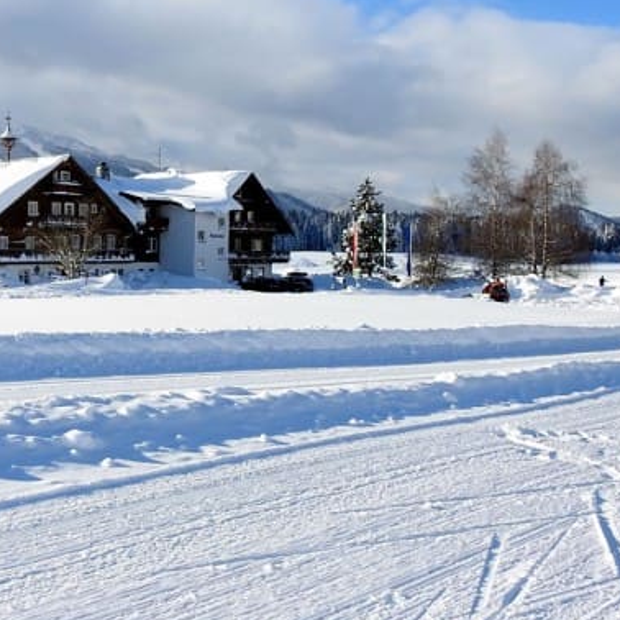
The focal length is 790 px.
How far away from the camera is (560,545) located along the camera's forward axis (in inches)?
196

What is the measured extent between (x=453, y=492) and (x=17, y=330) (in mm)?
11874

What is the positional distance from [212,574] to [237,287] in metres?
44.7

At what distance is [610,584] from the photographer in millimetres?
4393

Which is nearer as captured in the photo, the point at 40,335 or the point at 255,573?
the point at 255,573

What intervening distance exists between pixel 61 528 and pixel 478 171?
42254 millimetres

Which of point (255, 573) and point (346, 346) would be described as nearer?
point (255, 573)

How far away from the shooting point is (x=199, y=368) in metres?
13.2

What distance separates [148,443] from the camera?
7.61 meters

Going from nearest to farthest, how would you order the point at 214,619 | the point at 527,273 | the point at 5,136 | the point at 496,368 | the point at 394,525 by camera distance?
1. the point at 214,619
2. the point at 394,525
3. the point at 496,368
4. the point at 527,273
5. the point at 5,136

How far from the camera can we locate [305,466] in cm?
690

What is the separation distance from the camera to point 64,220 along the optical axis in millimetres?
50701

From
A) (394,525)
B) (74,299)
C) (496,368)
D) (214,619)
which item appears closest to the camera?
(214,619)

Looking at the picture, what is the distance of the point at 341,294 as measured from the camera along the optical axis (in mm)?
32335

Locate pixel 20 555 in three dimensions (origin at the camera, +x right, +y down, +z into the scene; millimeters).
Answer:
(-1700, 1445, 4975)

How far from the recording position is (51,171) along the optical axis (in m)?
50.4

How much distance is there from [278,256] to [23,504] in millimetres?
52398

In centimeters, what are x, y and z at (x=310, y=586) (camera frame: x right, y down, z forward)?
(2, 151, 446)

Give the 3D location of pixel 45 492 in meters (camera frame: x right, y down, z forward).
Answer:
(-1.93, 1.33, 6.12)

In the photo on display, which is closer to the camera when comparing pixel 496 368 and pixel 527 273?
pixel 496 368

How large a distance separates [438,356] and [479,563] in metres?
10.1

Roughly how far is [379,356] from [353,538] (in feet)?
30.6

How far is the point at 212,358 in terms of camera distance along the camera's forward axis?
13.7 metres
